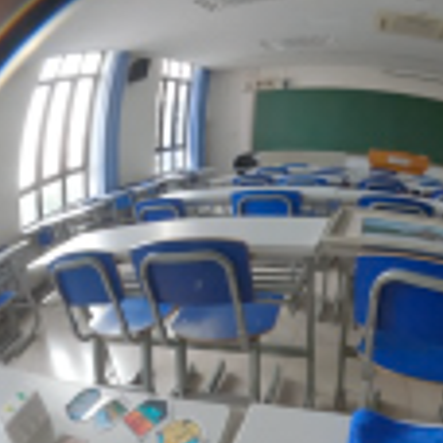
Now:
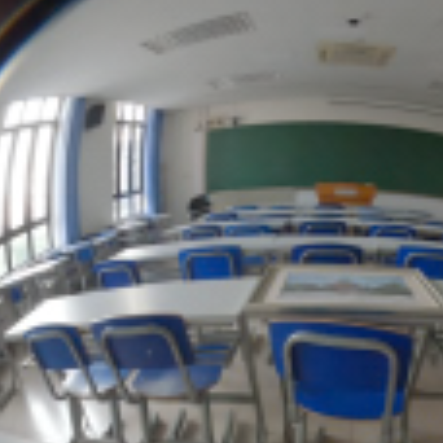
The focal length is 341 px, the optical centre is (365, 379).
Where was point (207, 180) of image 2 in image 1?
[254, 140]
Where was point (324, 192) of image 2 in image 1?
[377, 159]
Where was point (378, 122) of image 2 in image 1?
[433, 96]
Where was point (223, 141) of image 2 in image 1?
[272, 103]
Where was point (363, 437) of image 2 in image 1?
[422, 405]
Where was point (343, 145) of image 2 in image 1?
[397, 115]
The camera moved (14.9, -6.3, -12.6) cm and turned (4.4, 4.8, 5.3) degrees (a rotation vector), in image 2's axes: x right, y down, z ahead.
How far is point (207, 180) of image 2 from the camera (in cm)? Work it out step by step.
In image 1: (254, 140)
Lens distortion: too large to triangulate
Depth by eye: about 535.5 cm
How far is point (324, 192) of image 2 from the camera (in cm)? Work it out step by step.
In image 1: (377, 159)
Lens distortion: too large to triangulate
Depth by eye: about 482.9 cm
